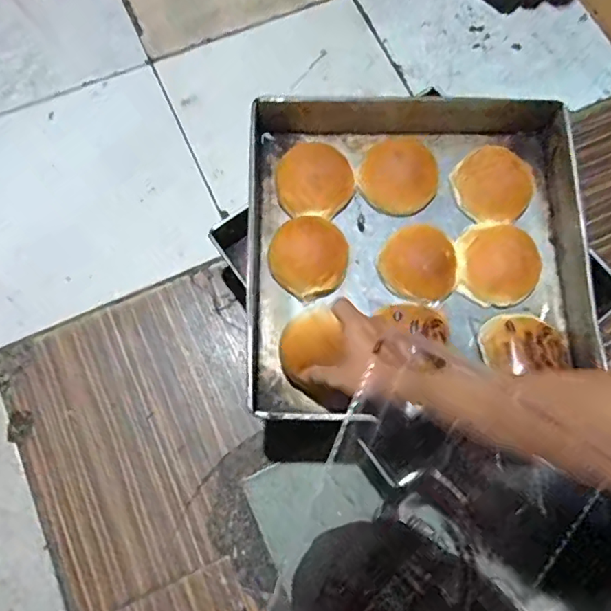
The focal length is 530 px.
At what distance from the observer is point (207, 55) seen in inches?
38.27

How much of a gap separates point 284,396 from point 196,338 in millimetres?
225

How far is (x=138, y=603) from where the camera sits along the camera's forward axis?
727mm

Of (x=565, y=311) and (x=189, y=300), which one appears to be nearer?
(x=565, y=311)

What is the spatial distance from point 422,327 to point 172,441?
400 mm

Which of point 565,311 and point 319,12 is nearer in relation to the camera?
point 565,311

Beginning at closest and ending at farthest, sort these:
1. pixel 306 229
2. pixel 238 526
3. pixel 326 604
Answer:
pixel 326 604 → pixel 306 229 → pixel 238 526

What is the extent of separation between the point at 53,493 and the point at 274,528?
0.315 metres

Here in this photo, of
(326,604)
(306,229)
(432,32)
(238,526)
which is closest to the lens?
(326,604)

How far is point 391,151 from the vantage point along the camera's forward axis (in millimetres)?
698

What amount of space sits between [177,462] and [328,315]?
13.76 inches

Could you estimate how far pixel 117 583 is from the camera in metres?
0.731

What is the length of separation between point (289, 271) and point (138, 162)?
0.404m

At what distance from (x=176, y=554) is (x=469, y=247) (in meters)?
0.581

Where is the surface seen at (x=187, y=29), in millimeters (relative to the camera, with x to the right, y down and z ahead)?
(-225, -524, 987)

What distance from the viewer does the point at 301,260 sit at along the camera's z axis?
2.177 ft

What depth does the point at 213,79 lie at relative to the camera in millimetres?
957

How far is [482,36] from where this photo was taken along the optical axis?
0.991 m

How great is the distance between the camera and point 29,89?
3.032 feet

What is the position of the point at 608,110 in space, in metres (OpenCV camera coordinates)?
(0.547, -0.351, 0.944)

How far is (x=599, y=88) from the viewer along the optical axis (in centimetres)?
95.8

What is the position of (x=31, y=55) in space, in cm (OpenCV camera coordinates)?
(-49.7, -45.3, 94.1)

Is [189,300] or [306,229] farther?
[189,300]
